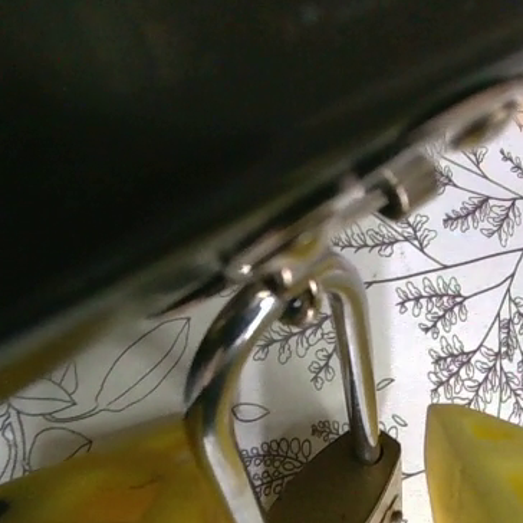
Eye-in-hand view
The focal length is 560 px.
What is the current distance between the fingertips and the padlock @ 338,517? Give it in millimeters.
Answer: 13 millimeters
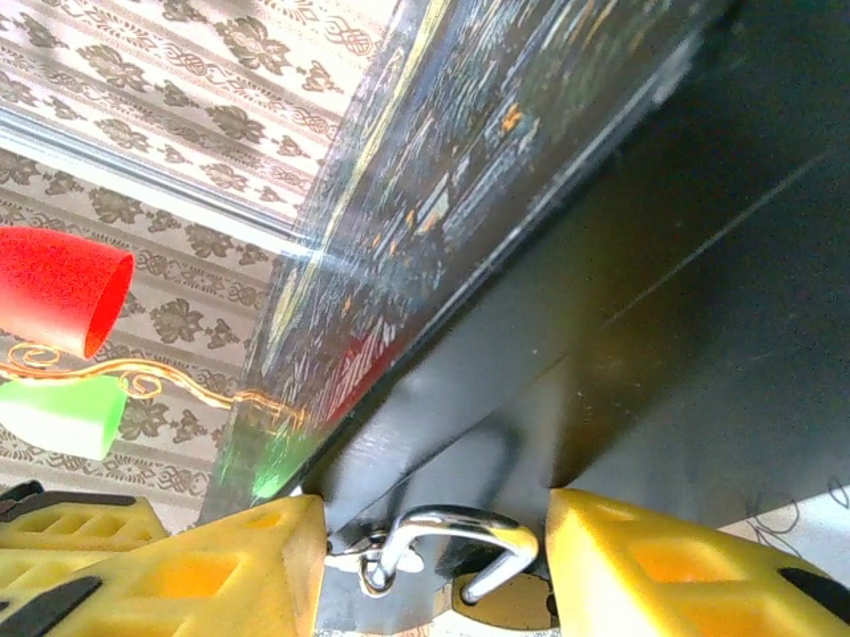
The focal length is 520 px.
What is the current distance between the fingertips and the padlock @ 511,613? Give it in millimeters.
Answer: 52 millimeters
